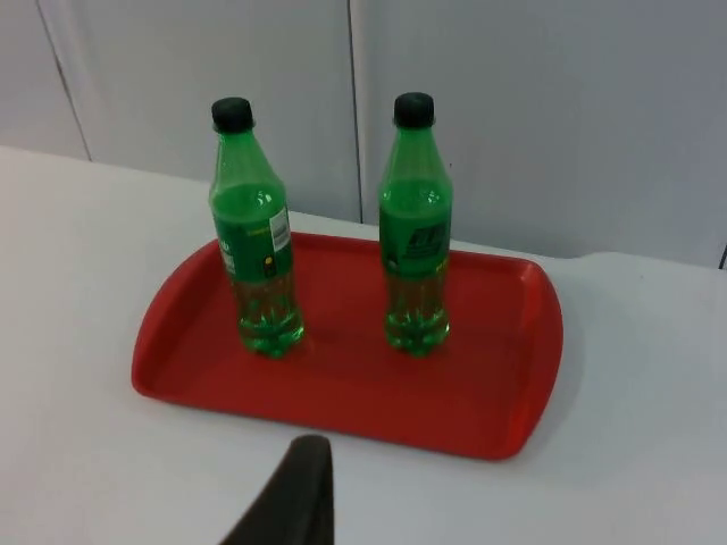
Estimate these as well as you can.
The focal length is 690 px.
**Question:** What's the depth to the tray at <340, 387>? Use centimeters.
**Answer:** ~61.5 cm

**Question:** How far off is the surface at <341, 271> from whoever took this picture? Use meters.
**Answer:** ~0.740 m

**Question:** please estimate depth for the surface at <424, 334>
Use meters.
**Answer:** ~0.628 m

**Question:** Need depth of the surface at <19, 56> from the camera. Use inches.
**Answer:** ~34.8 in

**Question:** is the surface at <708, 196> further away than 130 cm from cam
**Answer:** no

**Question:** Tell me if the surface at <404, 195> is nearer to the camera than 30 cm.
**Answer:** no

